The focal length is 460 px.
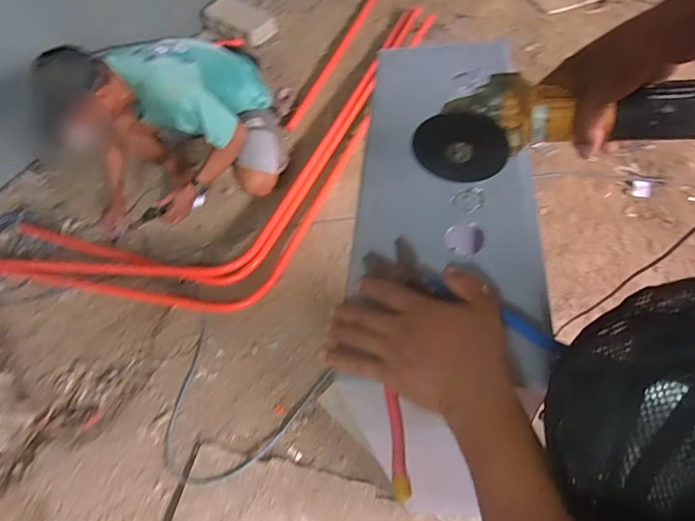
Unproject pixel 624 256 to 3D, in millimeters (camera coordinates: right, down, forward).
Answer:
(1032, -15, 1638)

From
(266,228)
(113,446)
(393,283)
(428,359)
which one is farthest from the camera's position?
(266,228)

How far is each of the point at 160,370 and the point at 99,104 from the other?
918mm

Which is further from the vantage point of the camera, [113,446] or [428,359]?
[113,446]

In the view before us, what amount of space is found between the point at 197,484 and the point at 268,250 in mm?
851

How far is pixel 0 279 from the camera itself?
6.647 feet

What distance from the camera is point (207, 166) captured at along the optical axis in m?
1.674

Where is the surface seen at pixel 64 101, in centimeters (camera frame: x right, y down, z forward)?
(-90.6, -51.5, 158.6)

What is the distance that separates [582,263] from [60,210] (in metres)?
2.344

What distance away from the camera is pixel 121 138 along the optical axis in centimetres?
180.4

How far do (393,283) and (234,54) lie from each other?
5.473 ft

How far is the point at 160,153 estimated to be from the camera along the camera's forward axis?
6.422 ft

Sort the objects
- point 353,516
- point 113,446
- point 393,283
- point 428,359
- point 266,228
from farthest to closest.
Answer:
point 266,228
point 113,446
point 353,516
point 393,283
point 428,359

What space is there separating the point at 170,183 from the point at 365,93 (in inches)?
39.22

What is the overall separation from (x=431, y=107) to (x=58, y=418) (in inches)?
63.39

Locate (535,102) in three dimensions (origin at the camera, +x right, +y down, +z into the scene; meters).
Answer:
(0.195, -0.163, 0.464)

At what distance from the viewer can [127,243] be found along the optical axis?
201.9 cm

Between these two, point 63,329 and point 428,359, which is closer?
point 428,359

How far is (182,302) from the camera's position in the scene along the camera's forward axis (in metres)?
1.761

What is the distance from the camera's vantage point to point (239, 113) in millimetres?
1789

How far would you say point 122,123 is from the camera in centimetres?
172.5

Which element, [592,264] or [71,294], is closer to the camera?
[592,264]

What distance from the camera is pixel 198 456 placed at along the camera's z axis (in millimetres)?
1416
